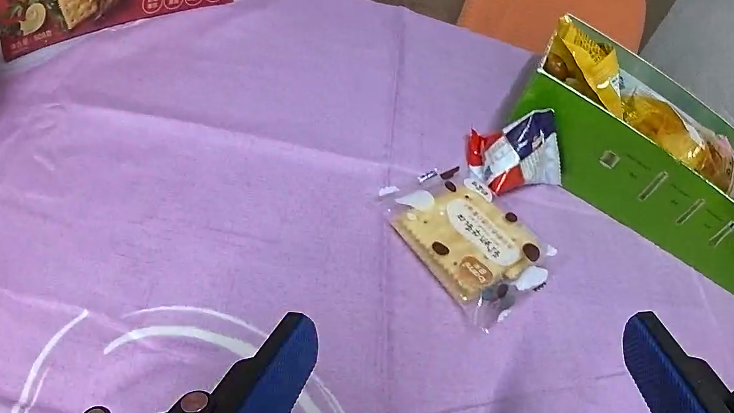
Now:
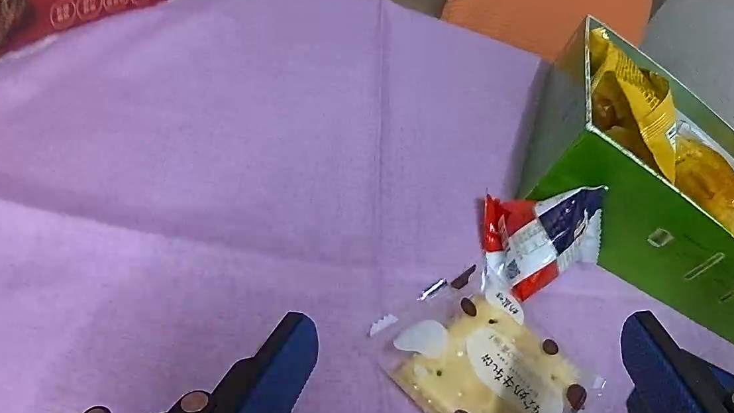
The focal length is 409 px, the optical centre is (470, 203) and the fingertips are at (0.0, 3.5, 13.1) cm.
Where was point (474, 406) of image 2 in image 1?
[448, 243]
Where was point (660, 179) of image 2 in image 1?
[603, 111]
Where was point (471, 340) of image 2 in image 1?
[450, 205]
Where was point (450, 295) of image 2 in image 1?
[439, 181]
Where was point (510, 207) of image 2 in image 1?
[488, 136]
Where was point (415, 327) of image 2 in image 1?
[411, 194]
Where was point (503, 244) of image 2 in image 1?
[482, 159]
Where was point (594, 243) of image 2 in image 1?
[556, 166]
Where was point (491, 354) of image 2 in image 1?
[464, 215]
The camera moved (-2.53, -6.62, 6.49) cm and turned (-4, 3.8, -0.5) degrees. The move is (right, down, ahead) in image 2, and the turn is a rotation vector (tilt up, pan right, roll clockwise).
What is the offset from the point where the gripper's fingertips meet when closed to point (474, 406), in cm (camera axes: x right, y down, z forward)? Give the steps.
Same point in image 1: (448, 243)
Lens distortion: too large to triangulate
Depth ~ 13.3 cm
Right of the camera ~ 0.1 cm
Down from the camera ~ 7.2 cm
Offset = (right, down, depth) - fingertips = (0.1, 7.2, 13.3) - (0.0, 3.5, 13.1) = (0.1, 3.7, 0.2) cm
Would the fingertips close on that exact spot? no
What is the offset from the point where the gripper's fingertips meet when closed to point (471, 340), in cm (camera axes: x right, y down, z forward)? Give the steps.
Same point in image 1: (450, 205)
Lens distortion: small
Without the rotation = (450, 205) rotated by (4, -3.8, 0.5) degrees = (423, 176)
Shift in y = 176 - 340 = -164 px
Pixels from centre = 176 - 203 = -27 px
Depth = (focal length * move down - pixels from centre * move ahead) / shift = (409 * (-6.62) - (-27) * 6.49) / (-164) = (-2707.58 - (-175.23)) / (-164) = -2532.35 / (-164) = 15.4 cm
Right of the camera ~ 0.0 cm
Down from the camera ~ 5.4 cm
Offset = (right, down, depth) - fingertips = (0.0, 5.4, 15.4) - (0.0, 3.5, 13.1) = (0.0, 1.9, 2.3) cm
Would the fingertips close on that exact spot? no
